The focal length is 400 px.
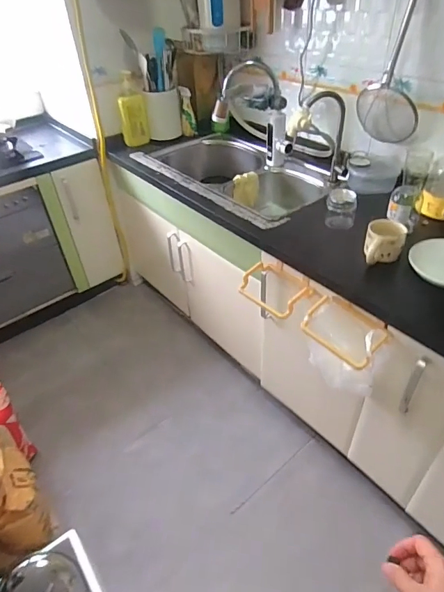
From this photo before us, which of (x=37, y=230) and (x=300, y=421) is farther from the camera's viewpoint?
(x=37, y=230)

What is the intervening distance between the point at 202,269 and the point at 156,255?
0.588m

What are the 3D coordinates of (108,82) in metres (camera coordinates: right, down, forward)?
(-0.450, -0.848, 1.583)

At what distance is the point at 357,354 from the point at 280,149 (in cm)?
86.3

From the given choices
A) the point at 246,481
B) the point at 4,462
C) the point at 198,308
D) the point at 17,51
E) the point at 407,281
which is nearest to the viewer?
the point at 407,281

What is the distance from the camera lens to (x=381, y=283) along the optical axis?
3.482 ft

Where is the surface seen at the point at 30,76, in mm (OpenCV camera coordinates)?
(-929, -1060, 1928)

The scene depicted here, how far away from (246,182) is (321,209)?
42.7 cm

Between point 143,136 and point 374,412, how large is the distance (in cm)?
141.1

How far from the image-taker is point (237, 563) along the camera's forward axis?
121.3 centimetres

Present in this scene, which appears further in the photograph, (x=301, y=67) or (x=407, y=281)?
(x=301, y=67)

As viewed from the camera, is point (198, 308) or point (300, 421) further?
point (198, 308)

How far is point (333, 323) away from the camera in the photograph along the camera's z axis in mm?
989

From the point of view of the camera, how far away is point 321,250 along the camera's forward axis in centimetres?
113.4

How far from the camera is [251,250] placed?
4.549ft

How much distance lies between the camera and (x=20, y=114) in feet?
6.645

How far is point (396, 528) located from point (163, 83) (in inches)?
71.29

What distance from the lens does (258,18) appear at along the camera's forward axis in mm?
1435

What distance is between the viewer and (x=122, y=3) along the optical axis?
4.737ft

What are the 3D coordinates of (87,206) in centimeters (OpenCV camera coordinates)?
(-62.4, -41.4, 184.4)

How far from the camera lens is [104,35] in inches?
58.74

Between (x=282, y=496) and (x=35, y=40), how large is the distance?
2.227 m

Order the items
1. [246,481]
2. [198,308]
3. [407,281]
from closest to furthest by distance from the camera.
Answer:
[407,281] < [246,481] < [198,308]
